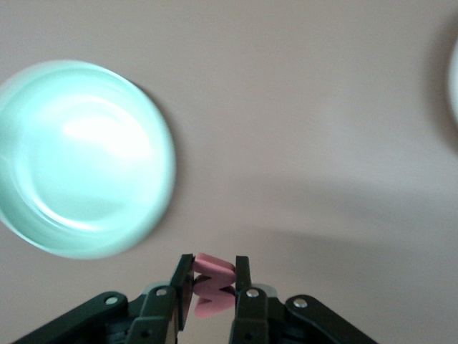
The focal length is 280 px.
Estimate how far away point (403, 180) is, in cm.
30.5
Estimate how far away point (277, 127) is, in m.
0.303
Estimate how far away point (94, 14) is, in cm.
29.9
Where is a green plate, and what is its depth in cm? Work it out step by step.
Position in the image: (88, 155)
Edges: (87, 63), (87, 258)
Size in pixels = 258 − 63 = 195 px
Real size ≈ 20.0 cm
Distance = focal length × real size / size in pixels = 280 × 20.0 / 195 = 28.7 cm
